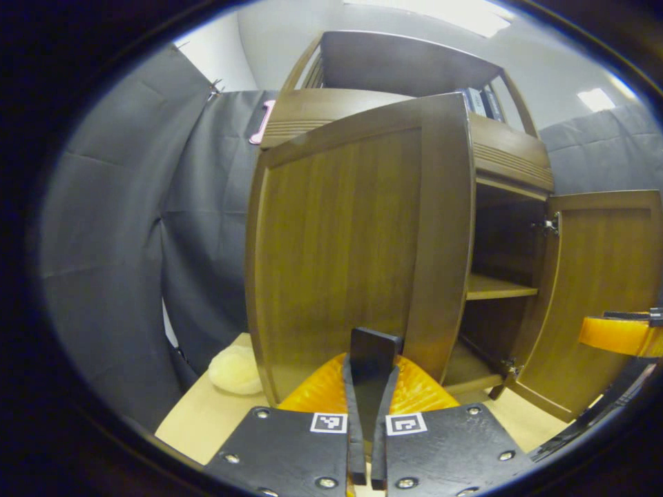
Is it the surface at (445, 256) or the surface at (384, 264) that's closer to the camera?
surface at (445, 256)

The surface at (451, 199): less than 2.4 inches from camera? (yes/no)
No

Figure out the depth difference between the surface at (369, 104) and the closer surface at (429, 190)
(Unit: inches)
6.8

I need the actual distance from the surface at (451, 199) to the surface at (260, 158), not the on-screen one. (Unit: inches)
11.6

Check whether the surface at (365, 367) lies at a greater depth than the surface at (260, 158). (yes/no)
No

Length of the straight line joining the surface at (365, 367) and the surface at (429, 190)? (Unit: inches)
5.4

